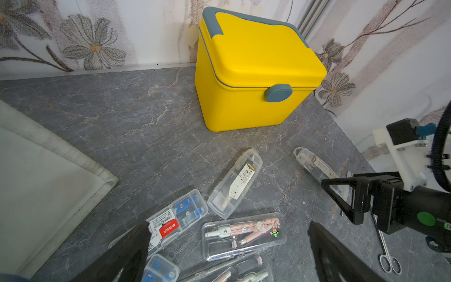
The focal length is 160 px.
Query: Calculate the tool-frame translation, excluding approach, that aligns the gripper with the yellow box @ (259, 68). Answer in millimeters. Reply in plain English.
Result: To line the gripper up with the yellow box @ (259, 68) in its own frame, it should move 41 mm to the right and 71 mm up.
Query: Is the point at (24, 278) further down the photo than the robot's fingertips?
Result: Yes.
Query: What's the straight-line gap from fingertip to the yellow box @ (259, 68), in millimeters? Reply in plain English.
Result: The fingertips are 192 mm from the yellow box @ (259, 68).
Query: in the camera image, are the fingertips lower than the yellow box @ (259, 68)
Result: Yes.
